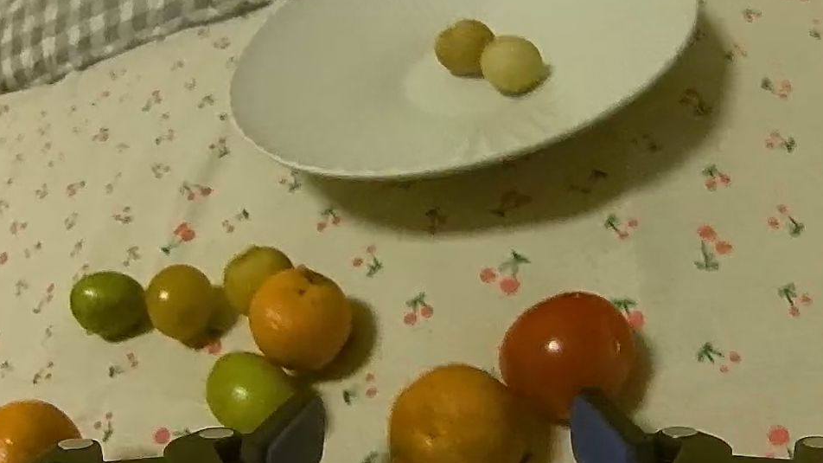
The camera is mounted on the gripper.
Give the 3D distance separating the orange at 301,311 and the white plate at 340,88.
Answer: 0.138 meters
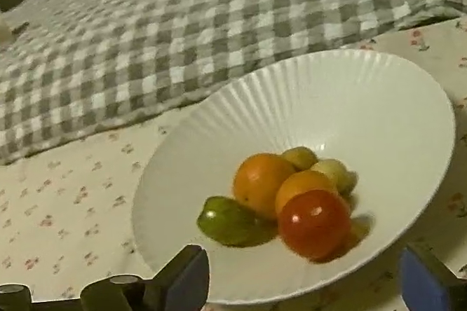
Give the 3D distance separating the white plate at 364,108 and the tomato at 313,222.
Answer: 0.124 meters
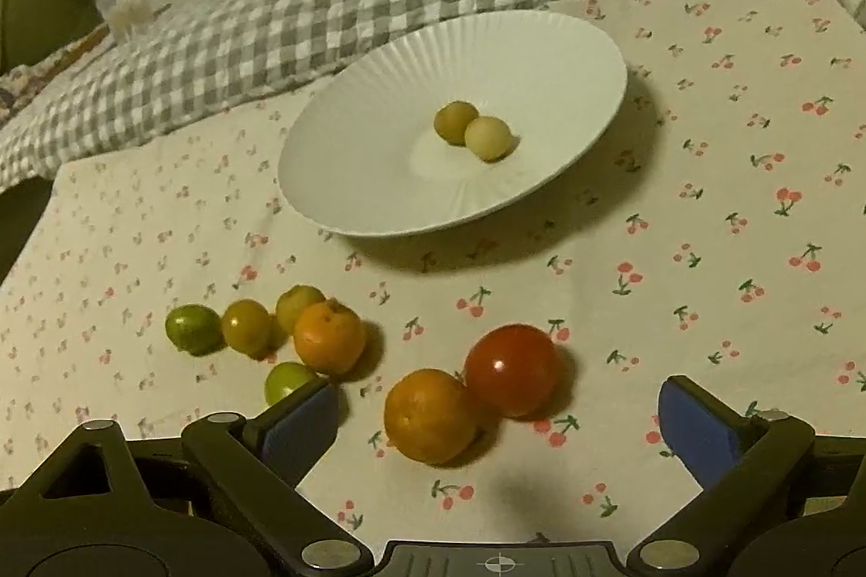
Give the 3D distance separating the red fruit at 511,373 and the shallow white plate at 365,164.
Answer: 0.192 meters
